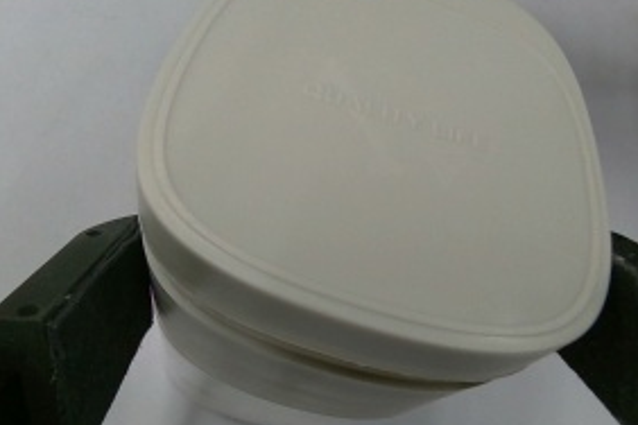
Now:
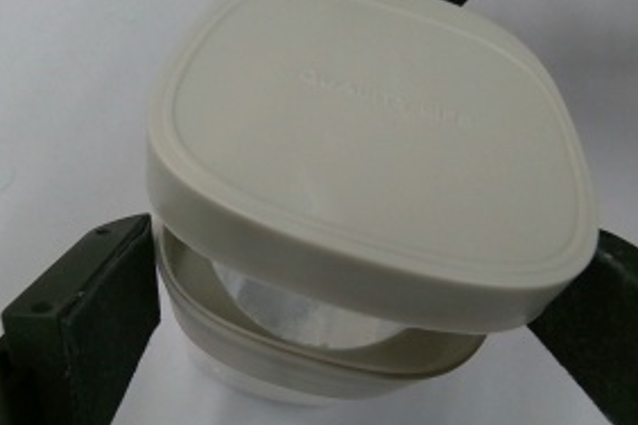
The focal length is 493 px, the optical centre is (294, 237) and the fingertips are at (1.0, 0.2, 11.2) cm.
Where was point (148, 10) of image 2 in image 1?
[128, 6]
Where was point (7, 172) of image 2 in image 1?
out of view
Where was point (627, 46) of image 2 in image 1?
[610, 69]
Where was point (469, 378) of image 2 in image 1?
[459, 398]
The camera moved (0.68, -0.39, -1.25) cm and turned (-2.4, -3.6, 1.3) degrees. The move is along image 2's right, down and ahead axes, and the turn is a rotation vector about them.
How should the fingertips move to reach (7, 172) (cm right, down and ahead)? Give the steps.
Same point in image 1: out of view, so can't triangulate
Estimated depth ≈ 20.9 cm
Right of the camera = (x − centre x) × depth / focal length = (7 − 294) × 20.9 / 493 = -12.2 cm
Down from the camera = (y − centre y) × depth / focal length = (172 − 237) × 20.9 / 493 = -2.8 cm
Offset = (right, down, depth) − fingertips = (-12.2, -2.8, 20.9) − (1.0, 0.2, 11.2) = (-13.2, -3.0, 9.7) cm
Would the fingertips close on that exact spot? no
